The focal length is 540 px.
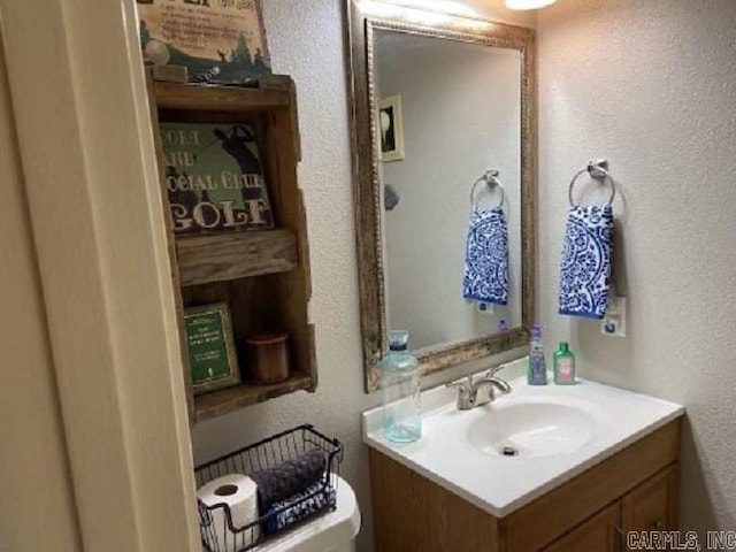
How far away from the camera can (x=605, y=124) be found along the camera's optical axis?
1.59 meters

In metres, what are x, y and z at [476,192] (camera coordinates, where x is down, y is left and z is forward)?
(-0.27, -0.35, 1.72)

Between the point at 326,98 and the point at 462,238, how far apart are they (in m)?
0.65

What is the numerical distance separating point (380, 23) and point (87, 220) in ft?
4.10

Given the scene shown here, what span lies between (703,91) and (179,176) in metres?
1.30

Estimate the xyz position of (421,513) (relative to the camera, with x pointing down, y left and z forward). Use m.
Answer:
(0.60, -0.13, 1.34)

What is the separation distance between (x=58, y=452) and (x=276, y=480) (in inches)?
33.4

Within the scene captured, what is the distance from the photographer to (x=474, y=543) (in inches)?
47.7

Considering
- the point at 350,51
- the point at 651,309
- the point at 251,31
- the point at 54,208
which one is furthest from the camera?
the point at 651,309

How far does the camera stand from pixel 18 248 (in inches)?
11.5

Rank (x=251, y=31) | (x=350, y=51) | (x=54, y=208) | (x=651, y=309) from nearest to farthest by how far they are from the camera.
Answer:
(x=54, y=208) → (x=251, y=31) → (x=350, y=51) → (x=651, y=309)

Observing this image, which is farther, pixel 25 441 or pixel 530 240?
pixel 530 240

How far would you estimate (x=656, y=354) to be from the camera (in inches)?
62.6

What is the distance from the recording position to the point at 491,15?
1.62 m

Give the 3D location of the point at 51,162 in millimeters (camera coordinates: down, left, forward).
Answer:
(-63, 177, 300)

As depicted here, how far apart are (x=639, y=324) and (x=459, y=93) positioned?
89 centimetres

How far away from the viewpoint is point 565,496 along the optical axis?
49.3 inches

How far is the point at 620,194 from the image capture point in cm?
159

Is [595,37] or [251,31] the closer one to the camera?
[251,31]

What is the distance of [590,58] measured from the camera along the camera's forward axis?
159cm

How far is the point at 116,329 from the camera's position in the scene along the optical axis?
1.08ft

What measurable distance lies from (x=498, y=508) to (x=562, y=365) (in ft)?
2.50
